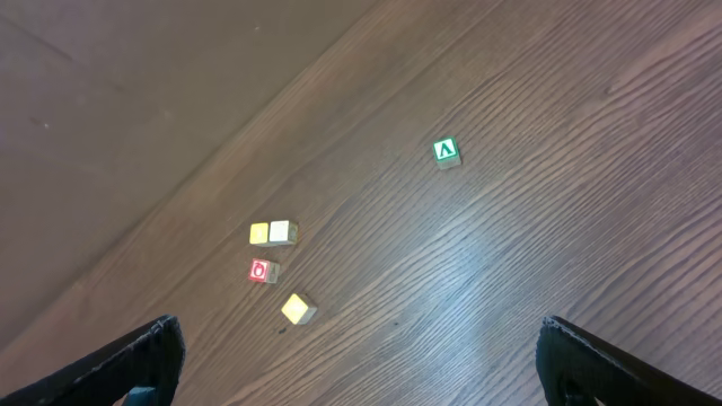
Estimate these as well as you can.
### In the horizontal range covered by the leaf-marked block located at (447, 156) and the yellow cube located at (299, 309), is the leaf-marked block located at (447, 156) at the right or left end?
right

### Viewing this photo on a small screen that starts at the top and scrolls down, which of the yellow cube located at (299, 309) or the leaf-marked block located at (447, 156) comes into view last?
the yellow cube

